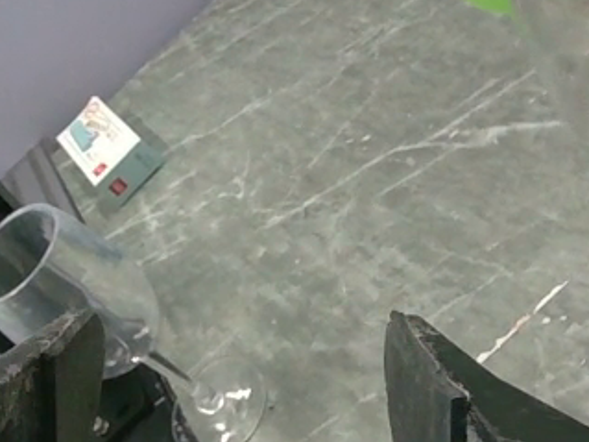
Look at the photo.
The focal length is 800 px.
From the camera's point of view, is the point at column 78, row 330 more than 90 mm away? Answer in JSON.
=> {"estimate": true}
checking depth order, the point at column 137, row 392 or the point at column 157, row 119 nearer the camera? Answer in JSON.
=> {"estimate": "point at column 137, row 392"}
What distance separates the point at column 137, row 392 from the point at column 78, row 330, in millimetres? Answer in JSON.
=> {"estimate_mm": 425}
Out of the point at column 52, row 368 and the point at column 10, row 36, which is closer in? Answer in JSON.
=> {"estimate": "point at column 52, row 368"}
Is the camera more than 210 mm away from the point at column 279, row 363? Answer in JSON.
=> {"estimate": true}
